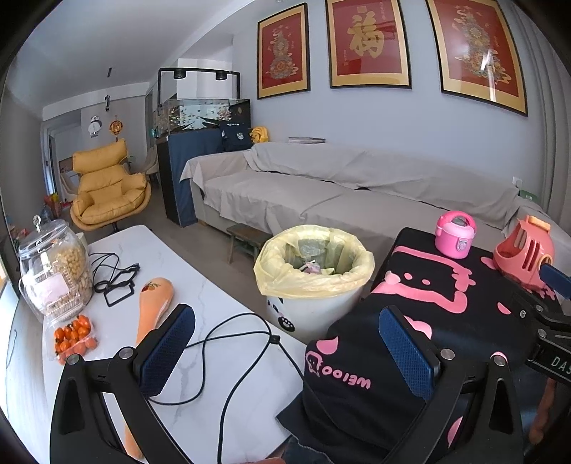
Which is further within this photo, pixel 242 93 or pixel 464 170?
pixel 242 93

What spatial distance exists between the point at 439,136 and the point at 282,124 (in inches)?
57.68

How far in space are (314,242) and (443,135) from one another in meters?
1.338

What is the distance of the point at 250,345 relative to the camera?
0.396 m

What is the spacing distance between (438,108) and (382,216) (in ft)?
3.235

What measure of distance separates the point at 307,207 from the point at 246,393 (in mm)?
912

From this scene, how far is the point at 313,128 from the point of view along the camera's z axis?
1772 mm

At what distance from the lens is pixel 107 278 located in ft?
1.847

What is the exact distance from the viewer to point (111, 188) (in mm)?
1544

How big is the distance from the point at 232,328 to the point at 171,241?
154.8 cm

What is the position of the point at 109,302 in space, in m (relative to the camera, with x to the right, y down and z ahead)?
(-0.516, 0.177, 0.465)

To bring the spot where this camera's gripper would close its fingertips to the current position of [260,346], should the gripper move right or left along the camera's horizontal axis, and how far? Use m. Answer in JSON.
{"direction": "left", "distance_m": 0.051}

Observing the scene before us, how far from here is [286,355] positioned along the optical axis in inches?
14.78

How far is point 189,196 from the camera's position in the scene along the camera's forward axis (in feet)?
6.190

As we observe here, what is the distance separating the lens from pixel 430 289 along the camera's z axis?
0.371 meters

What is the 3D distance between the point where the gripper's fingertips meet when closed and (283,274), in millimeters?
276

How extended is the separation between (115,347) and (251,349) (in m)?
0.324

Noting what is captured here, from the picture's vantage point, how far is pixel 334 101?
153.7 cm

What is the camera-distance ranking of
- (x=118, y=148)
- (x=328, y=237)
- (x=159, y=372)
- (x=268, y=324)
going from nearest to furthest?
(x=159, y=372)
(x=268, y=324)
(x=328, y=237)
(x=118, y=148)

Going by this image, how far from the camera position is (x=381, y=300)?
364 mm

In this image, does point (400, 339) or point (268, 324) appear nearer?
point (400, 339)

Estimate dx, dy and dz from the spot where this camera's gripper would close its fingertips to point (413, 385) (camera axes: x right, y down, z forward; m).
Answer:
(0.050, 0.021, -0.070)

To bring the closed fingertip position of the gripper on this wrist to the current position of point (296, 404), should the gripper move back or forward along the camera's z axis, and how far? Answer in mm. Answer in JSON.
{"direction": "forward", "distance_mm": 131}

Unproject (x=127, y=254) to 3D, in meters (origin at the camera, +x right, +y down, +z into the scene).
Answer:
(-0.637, 0.052, 0.711)

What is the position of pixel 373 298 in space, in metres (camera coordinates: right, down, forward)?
(0.161, 0.106, 0.374)

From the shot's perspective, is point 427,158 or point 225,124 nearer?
point 427,158

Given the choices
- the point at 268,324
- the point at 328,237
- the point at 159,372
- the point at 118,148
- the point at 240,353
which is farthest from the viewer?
the point at 118,148
